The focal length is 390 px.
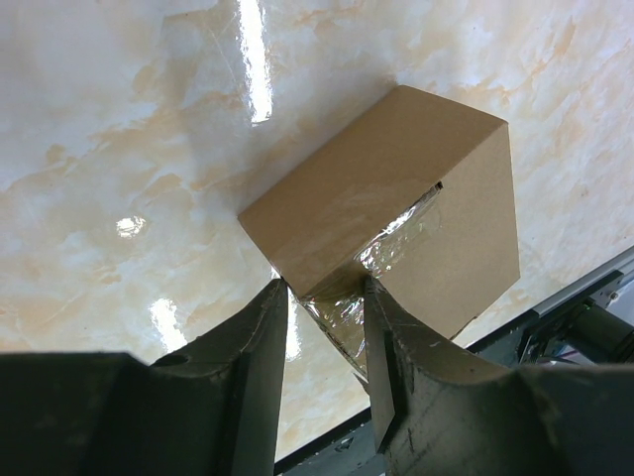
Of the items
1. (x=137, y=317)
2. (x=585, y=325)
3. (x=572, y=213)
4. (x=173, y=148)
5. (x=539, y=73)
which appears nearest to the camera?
(x=173, y=148)

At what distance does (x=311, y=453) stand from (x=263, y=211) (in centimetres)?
24.9

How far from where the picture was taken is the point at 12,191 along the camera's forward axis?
0.409ft

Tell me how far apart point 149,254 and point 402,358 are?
122mm

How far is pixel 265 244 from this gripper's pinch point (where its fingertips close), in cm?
2.9

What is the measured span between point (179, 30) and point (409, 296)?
13.1cm

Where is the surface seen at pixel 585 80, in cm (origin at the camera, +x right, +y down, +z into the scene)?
(18.2, -10.9, 26.4)

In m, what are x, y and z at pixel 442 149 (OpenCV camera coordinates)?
(0.045, -0.034, 0.146)

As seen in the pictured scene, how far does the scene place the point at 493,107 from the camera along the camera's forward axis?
0.747 feet

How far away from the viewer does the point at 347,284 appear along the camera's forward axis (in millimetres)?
140

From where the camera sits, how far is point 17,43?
10.8cm

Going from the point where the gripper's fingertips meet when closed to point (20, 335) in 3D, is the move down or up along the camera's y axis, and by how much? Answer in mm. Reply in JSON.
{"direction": "down", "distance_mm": 19}

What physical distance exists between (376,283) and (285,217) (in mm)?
47

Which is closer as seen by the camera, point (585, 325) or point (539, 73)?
point (539, 73)

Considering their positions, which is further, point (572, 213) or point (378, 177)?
point (572, 213)

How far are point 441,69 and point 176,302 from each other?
0.172 meters

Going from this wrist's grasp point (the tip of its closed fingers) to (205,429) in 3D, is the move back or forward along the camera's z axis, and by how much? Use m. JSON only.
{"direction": "back", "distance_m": 0.097}

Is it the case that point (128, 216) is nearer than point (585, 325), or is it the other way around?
point (128, 216)

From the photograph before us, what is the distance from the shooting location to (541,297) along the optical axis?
429 millimetres

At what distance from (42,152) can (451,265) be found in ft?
0.522

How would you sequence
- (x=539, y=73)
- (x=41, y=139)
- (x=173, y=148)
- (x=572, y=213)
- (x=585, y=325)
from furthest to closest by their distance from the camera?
(x=585, y=325)
(x=572, y=213)
(x=539, y=73)
(x=173, y=148)
(x=41, y=139)

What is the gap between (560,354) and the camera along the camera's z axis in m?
0.500

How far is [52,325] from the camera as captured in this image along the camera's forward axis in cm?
15.3

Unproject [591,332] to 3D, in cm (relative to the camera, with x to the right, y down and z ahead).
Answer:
(32.2, 11.2, 45.7)

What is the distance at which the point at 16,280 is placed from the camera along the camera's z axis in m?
0.138

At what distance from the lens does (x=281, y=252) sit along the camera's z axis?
0.147m

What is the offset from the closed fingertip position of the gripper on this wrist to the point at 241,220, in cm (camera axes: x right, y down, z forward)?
(-3.6, -2.7, 2.1)
